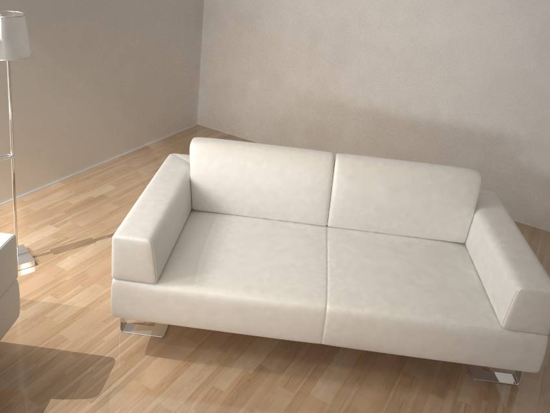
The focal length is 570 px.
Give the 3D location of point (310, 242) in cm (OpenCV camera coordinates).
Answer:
(17, 17, 278)

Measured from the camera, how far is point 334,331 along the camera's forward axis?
8.05ft

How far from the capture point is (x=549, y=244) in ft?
12.5

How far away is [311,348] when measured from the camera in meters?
2.76

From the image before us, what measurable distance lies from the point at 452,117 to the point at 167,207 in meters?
2.31

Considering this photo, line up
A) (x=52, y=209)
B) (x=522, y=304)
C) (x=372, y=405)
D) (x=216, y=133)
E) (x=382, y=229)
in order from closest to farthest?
(x=522, y=304), (x=372, y=405), (x=382, y=229), (x=52, y=209), (x=216, y=133)

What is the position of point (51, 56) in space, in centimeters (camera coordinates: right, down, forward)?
(-141, -93, 352)

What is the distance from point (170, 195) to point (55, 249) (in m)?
0.96

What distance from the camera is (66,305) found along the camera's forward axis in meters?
2.86

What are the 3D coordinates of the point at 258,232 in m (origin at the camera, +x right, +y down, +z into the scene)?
(-0.08, 0.12, 2.82)

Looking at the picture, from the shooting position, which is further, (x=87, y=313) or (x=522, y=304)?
(x=87, y=313)

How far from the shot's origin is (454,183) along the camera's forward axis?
284 centimetres

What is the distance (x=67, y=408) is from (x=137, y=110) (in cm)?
254

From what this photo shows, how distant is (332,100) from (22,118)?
7.27 feet

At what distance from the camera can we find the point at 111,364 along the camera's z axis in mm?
2568

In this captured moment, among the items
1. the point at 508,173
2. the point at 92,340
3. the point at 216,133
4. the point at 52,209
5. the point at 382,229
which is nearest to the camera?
the point at 92,340

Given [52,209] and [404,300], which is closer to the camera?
[404,300]

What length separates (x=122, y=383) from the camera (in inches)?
97.8

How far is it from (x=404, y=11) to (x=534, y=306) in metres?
2.33

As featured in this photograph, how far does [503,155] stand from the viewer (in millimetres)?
3923

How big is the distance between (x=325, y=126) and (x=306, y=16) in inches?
34.7

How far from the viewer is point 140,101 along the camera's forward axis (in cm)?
440
